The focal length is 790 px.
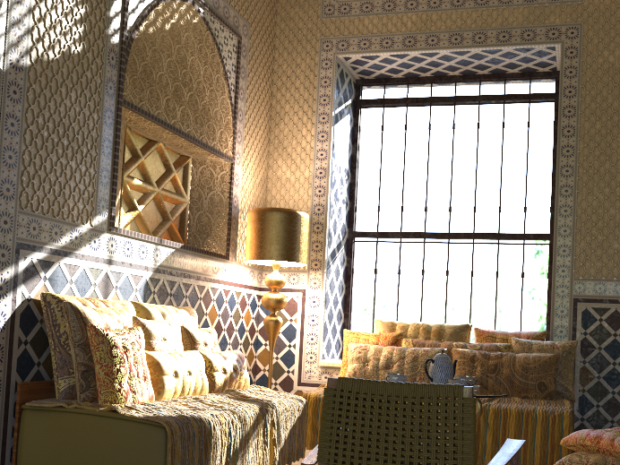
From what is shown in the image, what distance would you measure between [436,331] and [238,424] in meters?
3.54

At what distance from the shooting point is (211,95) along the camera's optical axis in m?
8.97

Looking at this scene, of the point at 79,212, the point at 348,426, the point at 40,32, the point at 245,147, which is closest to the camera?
the point at 348,426

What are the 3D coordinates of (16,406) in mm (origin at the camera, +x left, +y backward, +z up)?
(2141, -5839, -1272)

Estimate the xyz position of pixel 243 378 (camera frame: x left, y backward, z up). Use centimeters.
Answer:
(66, -780, -144)

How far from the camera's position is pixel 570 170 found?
927 centimetres

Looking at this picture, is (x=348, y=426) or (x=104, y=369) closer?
(x=348, y=426)

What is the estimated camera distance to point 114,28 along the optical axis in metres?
7.18

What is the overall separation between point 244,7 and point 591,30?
4137 millimetres

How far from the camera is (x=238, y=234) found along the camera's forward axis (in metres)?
9.67

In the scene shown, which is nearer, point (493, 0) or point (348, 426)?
point (348, 426)

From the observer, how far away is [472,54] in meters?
10.1

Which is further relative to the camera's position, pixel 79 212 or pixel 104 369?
pixel 79 212

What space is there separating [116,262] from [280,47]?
463 centimetres

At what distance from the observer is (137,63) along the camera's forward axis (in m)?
7.52

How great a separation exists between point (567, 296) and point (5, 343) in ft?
20.1

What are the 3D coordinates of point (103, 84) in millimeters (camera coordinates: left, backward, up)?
(1758, -7020, 1253)

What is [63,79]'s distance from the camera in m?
6.51

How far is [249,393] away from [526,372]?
3.02 meters

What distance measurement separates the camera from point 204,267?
8807mm

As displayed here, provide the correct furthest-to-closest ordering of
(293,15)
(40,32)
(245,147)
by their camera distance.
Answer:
1. (293,15)
2. (245,147)
3. (40,32)

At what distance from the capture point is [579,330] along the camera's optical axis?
898cm

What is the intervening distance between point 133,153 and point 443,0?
4502 millimetres
